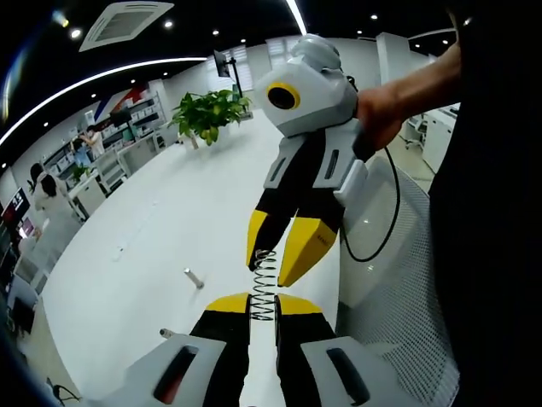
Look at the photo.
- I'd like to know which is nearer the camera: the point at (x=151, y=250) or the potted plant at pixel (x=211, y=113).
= point at (x=151, y=250)
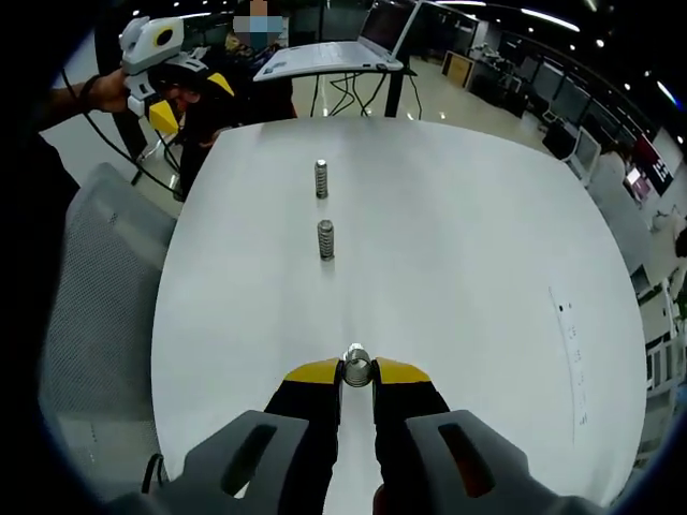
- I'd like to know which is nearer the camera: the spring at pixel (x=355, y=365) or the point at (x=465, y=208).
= spring at pixel (x=355, y=365)
